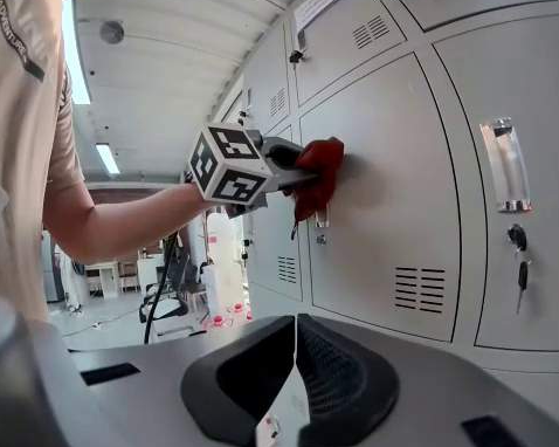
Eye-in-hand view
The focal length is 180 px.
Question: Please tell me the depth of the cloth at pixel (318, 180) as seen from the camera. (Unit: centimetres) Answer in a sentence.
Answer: The cloth at pixel (318, 180) lies at roughly 29.4 centimetres from the camera.

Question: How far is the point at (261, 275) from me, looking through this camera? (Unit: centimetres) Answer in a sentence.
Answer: From the lens, the point at (261, 275) is about 52.0 centimetres away.

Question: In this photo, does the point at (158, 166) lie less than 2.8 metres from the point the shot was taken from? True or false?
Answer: false

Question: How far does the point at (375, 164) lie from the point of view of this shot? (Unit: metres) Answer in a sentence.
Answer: The point at (375, 164) lies at roughly 0.234 metres from the camera.

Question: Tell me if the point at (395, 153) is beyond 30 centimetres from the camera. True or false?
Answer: false

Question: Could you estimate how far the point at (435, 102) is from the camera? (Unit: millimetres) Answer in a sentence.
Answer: The point at (435, 102) sits 152 millimetres from the camera.

